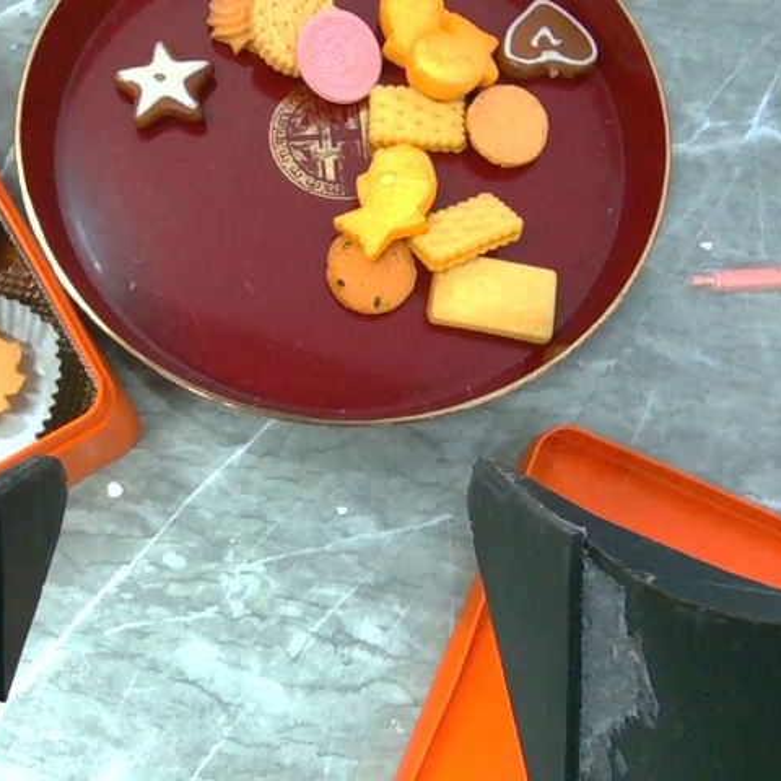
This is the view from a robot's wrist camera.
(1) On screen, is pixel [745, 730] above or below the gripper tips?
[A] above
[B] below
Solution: B
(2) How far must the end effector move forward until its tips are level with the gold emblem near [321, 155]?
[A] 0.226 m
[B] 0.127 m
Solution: A
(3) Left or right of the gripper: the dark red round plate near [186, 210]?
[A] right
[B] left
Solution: B
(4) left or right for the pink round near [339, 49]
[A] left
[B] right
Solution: B
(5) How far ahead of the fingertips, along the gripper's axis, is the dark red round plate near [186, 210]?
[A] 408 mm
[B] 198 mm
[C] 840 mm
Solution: B
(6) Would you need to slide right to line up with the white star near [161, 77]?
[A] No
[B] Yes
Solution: A
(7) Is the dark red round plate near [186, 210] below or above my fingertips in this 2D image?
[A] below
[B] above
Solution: B
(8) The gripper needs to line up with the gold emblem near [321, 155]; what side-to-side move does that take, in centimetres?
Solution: Right: 1.9 cm
